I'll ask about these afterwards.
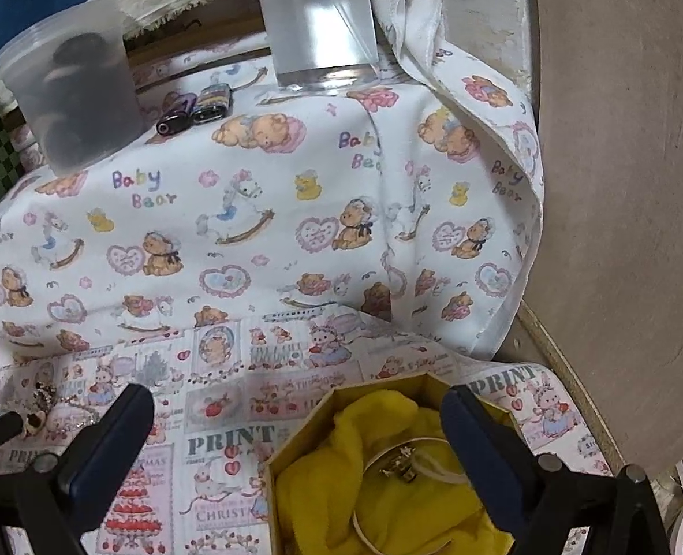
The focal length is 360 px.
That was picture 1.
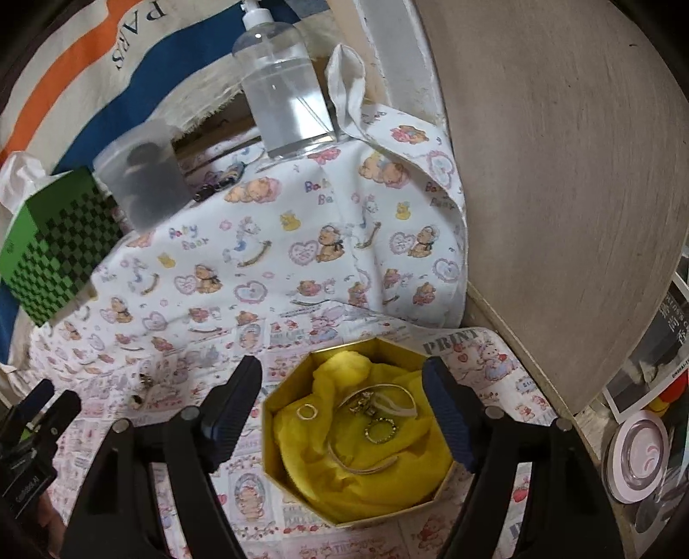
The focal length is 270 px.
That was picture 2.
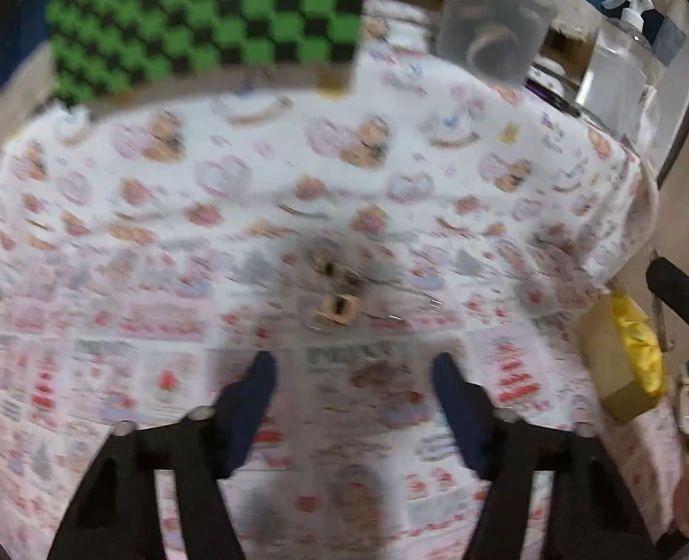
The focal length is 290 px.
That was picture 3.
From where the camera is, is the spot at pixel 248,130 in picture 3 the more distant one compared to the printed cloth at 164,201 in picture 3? no
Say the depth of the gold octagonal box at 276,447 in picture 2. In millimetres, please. 133 mm
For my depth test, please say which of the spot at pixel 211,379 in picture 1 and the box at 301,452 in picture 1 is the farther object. the spot at pixel 211,379 in picture 1
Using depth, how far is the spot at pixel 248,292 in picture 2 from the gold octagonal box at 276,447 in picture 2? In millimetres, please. 167 mm
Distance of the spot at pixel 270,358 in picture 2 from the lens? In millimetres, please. 230 mm
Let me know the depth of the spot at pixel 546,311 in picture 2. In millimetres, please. 145 mm
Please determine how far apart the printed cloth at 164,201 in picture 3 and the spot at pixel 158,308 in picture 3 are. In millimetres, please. 76 mm
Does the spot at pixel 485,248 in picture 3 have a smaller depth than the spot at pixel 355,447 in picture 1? no
